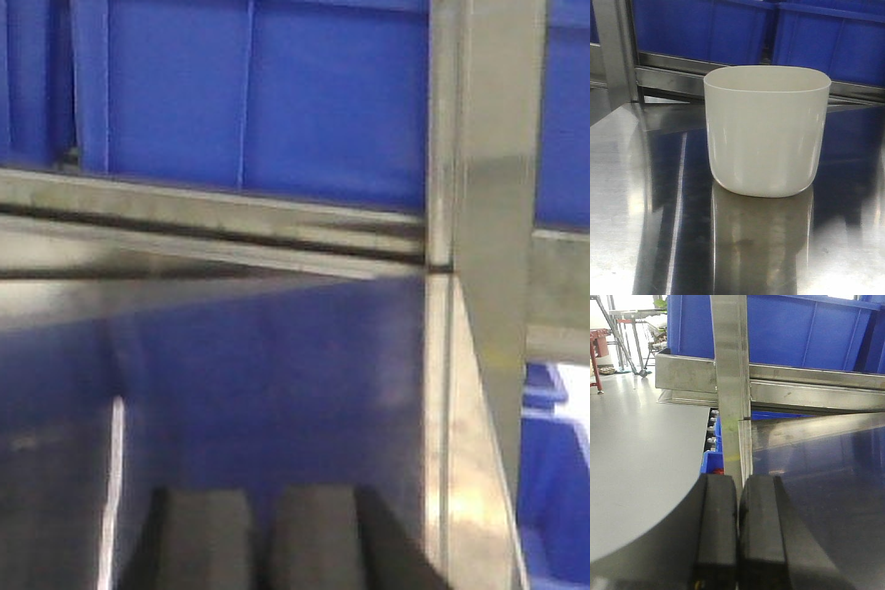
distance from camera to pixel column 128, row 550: 31.4 centimeters.
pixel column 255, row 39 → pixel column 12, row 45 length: 19.7 centimeters.
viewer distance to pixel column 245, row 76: 57.9 centimeters.
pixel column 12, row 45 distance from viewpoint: 64.1 centimeters.
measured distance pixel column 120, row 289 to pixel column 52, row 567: 26.0 centimeters.
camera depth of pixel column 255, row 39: 56.9 centimeters.
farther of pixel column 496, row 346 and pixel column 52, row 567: Pixel column 496, row 346.
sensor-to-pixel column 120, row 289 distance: 54.4 centimeters.
